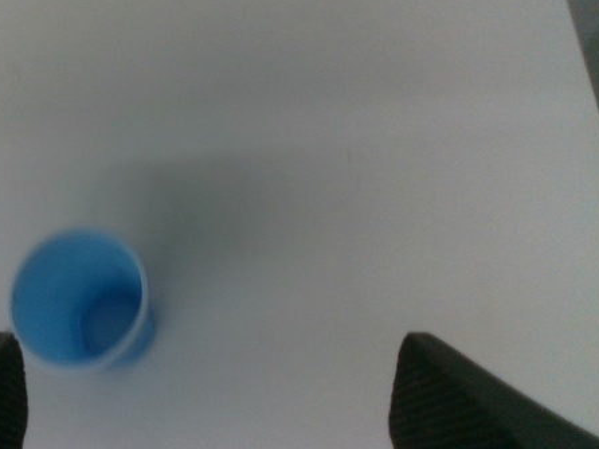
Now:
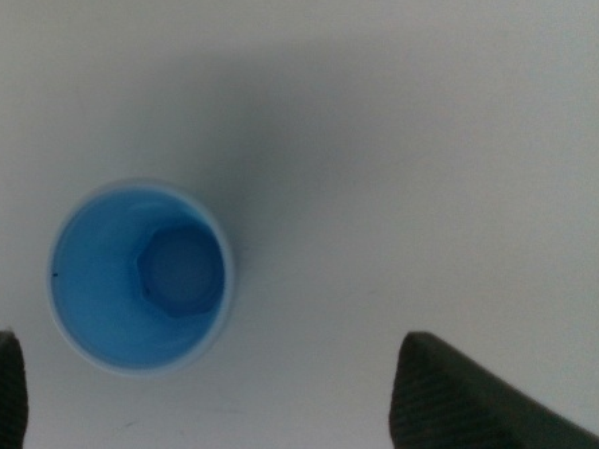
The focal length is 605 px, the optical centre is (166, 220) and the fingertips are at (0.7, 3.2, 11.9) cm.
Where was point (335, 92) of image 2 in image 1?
[233, 190]
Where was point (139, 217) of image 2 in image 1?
[84, 274]
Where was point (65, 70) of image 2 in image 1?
[33, 172]
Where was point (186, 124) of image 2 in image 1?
[124, 213]
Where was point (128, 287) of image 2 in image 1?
[72, 338]
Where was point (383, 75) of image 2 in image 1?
[266, 181]
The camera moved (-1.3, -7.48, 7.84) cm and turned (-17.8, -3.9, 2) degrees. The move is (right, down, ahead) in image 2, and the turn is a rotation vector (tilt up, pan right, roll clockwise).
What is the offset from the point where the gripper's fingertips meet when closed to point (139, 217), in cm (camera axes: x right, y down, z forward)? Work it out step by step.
Match in image 1: (84, 274)
Lens distortion: small
With the camera's turn undone = (84, 274) rotated by (17.8, 3.9, -2) degrees = (123, 86)
Parallax in y = 86 - 217 = -131 px
Pixels from centre = 86 - 220 = -134 px
Depth = (focal length × move down - pixels from centre × move ahead) / parallax = (605 × (-7.48) - (-134) × 7.84) / (-131) = (-4525.4 - (-1050.56)) / (-131) = -3474.84 / (-131) = 26.5 cm
Right of the camera = (x - centre x) × depth / focal length = (139 - 166) × 26.5 / 605 = -1.2 cm
Down from the camera = (y - centre y) × depth / focal length = (217 - 220) × 26.5 / 605 = -0.1 cm
From the fingertips = (right, down, depth) - fingertips = (-1.2, -0.1, 26.5) - (0.7, 3.2, 11.9) = (-1.9, -3.3, 14.6) cm
Would closing now pinch that exact spot? no
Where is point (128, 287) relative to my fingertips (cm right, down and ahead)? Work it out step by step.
Match in image 1: (72, 338)
Lens distortion: small
With the camera's turn undone = (72, 338) rotated by (17.8, 3.9, -2) degrees = (116, 150)
Parallax in y = 150 - 287 = -137 px
Pixels from centre = 150 - 220 = -70 px
Depth = (focal length × move down - pixels from centre × move ahead) / parallax = (605 × (-7.48) - (-70) × 7.84) / (-137) = (-4525.4 - (-548.8)) / (-137) = -3976.6 / (-137) = 29.0 cm
Right of the camera = (x - centre x) × depth / focal length = (128 - 166) × 29.0 / 605 = -1.8 cm
Down from the camera = (y - centre y) × depth / focal length = (287 - 220) × 29.0 / 605 = 3.2 cm
From the fingertips = (right, down, depth) - fingertips = (-1.8, 3.2, 29.0) - (0.7, 3.2, 11.9) = (-2.5, 0.0, 17.1) cm
Would closing now pinch that exact spot? no
